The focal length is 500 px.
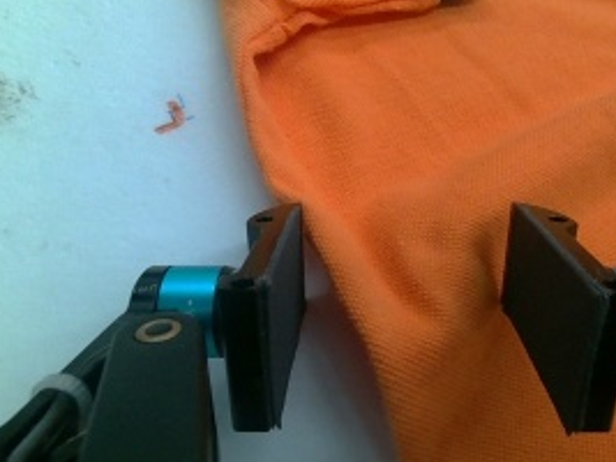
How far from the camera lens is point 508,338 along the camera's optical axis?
10.6 centimetres

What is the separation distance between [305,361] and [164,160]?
65 millimetres

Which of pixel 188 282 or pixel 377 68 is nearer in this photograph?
pixel 188 282

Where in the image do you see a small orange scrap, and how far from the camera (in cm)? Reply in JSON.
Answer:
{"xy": [174, 109], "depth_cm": 14.0}

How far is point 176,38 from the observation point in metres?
0.15

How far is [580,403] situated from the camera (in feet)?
0.24

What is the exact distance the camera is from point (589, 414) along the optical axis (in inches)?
2.83

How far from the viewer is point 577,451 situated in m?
0.09

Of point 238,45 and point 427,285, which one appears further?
point 238,45

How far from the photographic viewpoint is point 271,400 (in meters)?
0.08

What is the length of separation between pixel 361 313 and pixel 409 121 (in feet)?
0.21

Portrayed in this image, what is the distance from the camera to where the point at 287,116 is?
13.2cm

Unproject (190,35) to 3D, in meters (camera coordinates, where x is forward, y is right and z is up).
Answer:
(0.155, -0.035, 0.058)

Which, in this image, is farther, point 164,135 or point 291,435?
point 164,135

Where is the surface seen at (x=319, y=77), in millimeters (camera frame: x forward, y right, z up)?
(140, 3, 43)

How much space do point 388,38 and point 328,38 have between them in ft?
0.07

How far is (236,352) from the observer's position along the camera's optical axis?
0.249 ft

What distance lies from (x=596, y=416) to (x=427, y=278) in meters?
0.04
